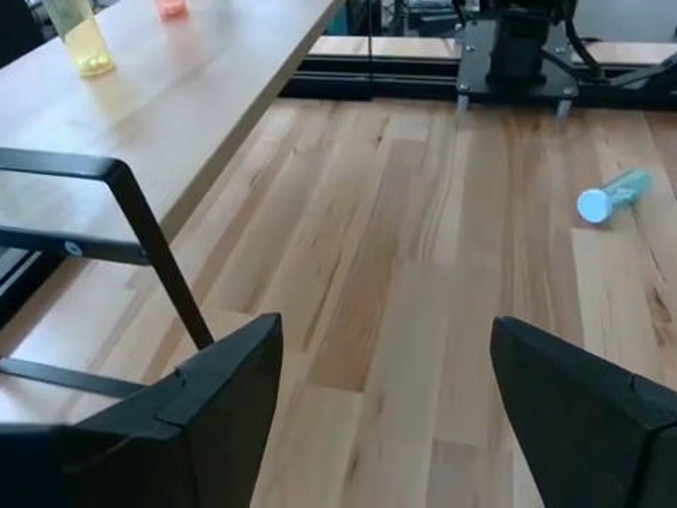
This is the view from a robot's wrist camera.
### In the picture, is moving to the white cap at (594,202) from the centre a move away from or towards the right edge?
(A) towards (B) away from
(A)

### Which of the white cap at (594,202) or the yellow bottle at (74,33) leaves more empty space between itself and the top of the image?
(A) the white cap (B) the yellow bottle
(A)

### With the picture turned half a revolution, where would the gripper lie relative to the white cap at (594,202), left or right?
(A) right (B) left
(A)

### Cropping away the lower part of the picture bit by bit, which of the yellow bottle at (74,33) or the white cap at (594,202) is the last to remain?
(A) the yellow bottle (B) the white cap
(A)

